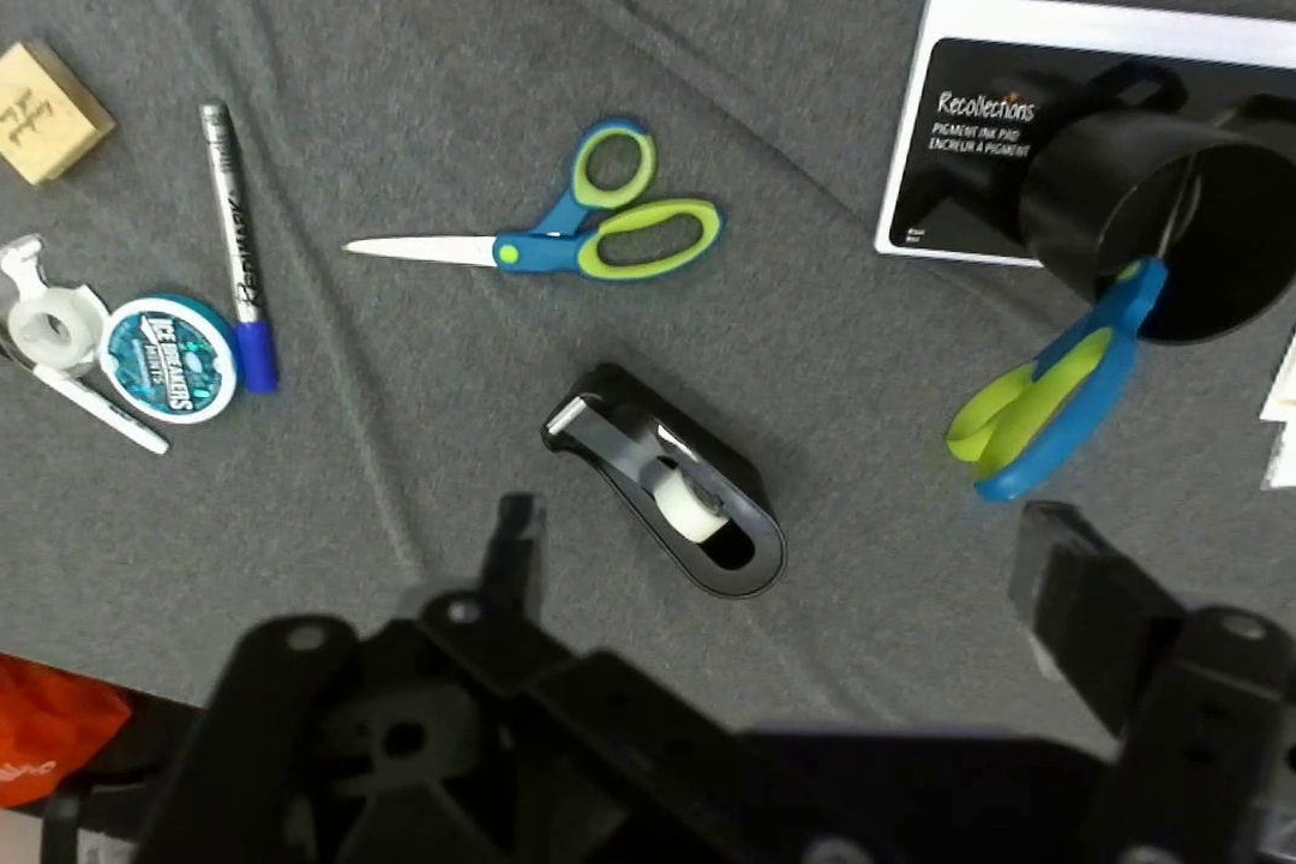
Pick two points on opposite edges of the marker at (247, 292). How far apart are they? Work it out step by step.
Actual span ≈ 15.9 cm
Edges: (218, 104), (263, 394)
Apparent span = √((263 − 218)² + (394 − 104)²) = 293 px
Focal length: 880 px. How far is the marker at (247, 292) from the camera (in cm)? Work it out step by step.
Distance from the camera = focal length × actual span / apparent span = 880 × 15.9 / 293 = 47.8 cm
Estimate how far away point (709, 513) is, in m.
0.488
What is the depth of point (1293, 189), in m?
0.340
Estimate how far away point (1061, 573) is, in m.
0.145
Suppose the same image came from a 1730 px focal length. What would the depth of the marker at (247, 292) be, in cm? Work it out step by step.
Distance from the camera = focal length × actual span / apparent span = 1730 × 15.9 / 293 = 93.9 cm
